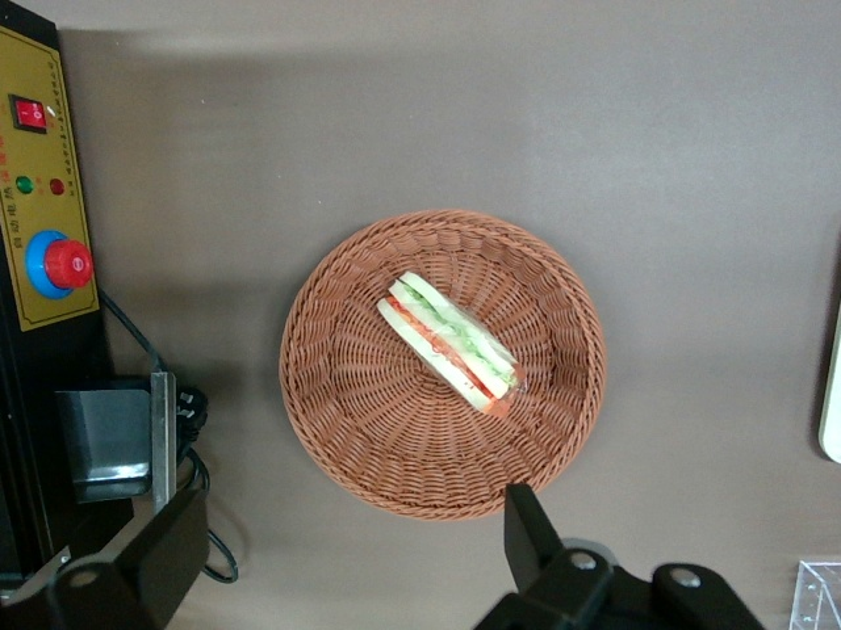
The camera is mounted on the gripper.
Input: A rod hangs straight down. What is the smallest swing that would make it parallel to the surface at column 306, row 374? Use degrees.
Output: About 30 degrees
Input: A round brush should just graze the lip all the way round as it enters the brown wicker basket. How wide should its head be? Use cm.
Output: About 27.4 cm
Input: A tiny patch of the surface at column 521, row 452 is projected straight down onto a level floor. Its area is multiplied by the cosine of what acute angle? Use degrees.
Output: About 54 degrees
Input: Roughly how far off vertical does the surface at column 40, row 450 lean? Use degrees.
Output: About 6 degrees
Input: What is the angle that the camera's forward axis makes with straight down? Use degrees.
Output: About 12 degrees
